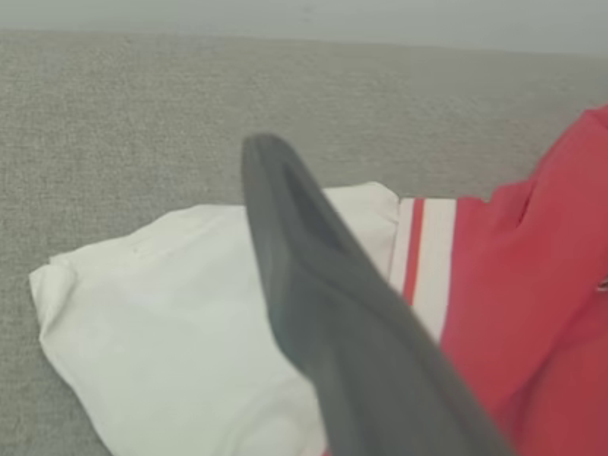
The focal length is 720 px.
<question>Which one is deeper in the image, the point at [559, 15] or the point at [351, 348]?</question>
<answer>point at [559, 15]</answer>
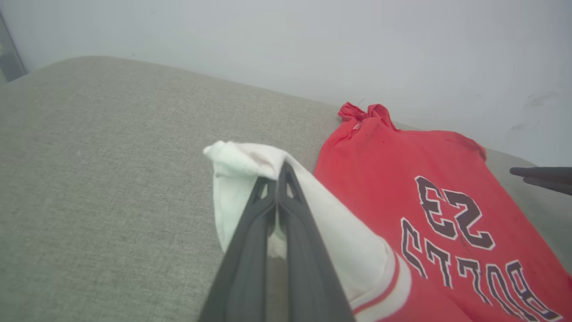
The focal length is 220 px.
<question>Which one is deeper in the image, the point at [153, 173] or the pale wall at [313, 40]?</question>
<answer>pale wall at [313, 40]</answer>
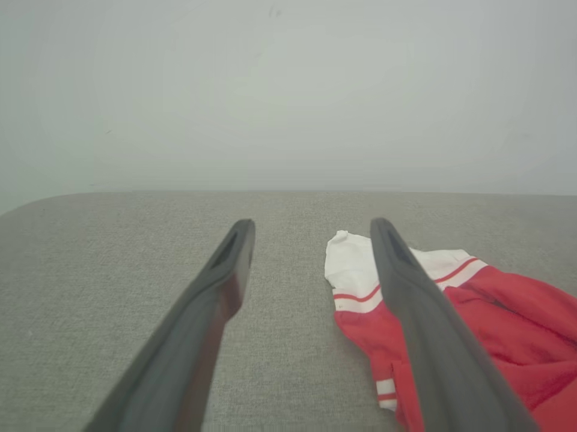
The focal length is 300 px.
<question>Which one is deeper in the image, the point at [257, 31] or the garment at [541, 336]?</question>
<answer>point at [257, 31]</answer>
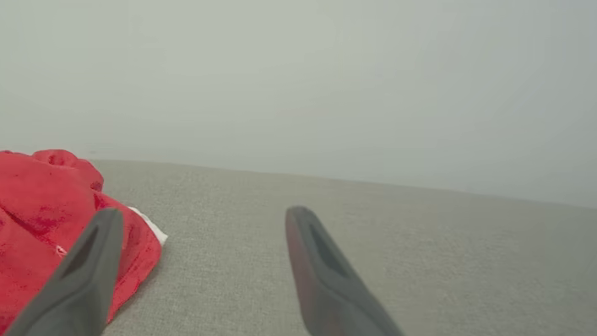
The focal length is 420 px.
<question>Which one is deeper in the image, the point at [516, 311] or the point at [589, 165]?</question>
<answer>point at [589, 165]</answer>
